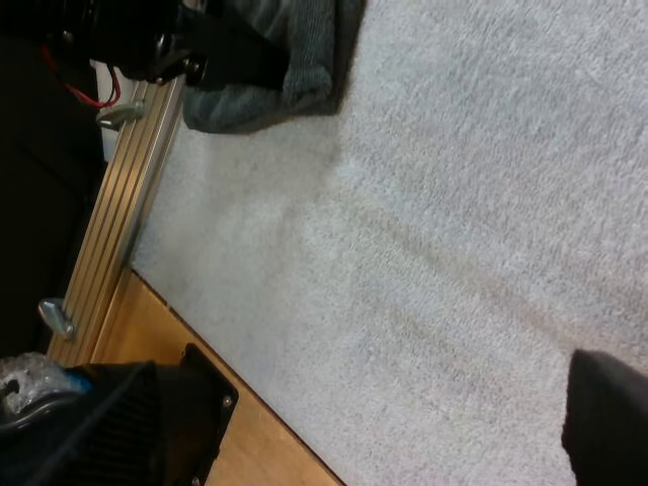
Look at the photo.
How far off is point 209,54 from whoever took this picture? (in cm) 35.1 cm
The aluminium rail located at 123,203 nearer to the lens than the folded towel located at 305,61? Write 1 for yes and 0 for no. 0
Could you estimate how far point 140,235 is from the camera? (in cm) 58.1 cm
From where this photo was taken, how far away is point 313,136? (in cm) 41.7 cm
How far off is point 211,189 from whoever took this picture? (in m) 0.498 m
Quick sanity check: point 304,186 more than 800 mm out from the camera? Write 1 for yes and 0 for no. 0
